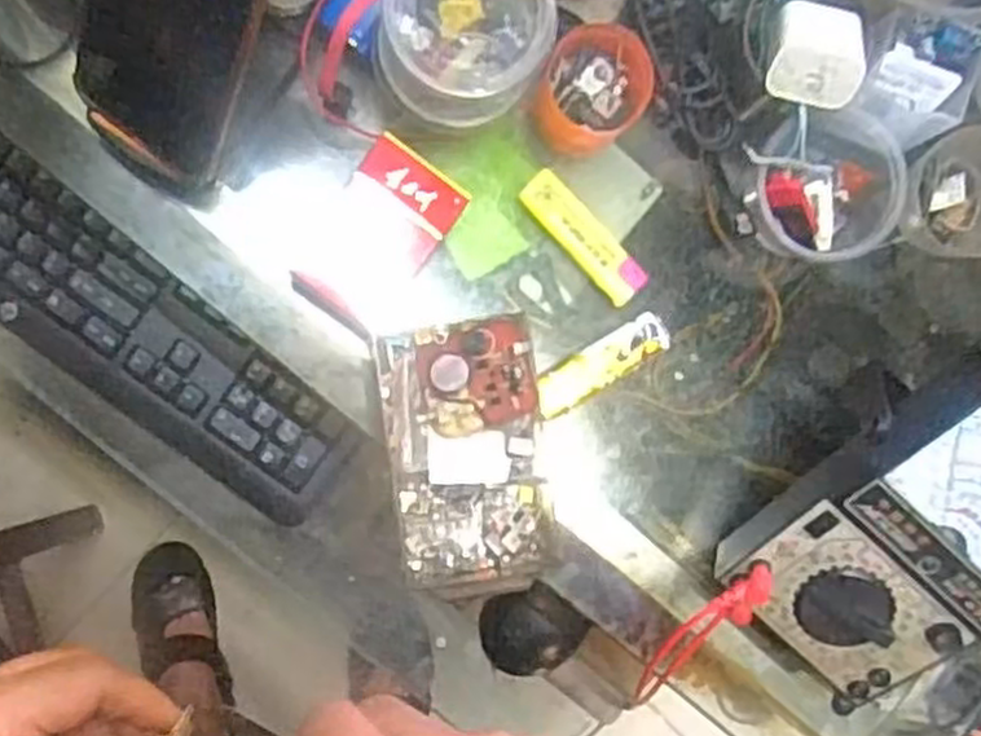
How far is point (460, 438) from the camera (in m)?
0.490
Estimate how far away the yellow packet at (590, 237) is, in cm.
52.0
